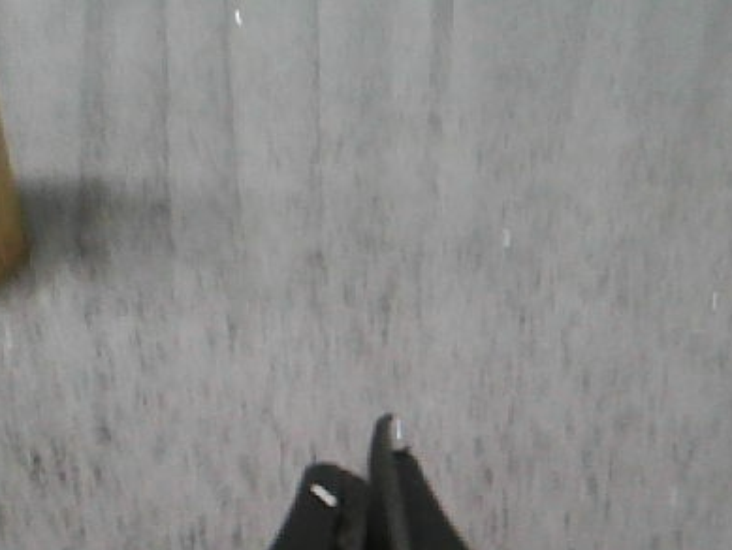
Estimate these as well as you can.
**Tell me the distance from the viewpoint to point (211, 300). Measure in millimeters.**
285 mm

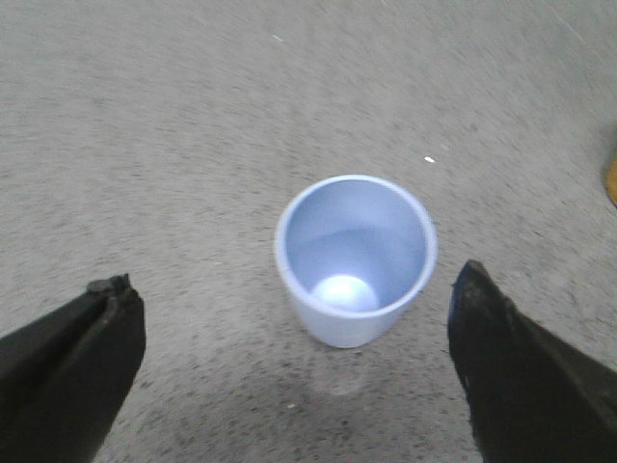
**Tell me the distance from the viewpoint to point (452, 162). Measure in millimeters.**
387 mm

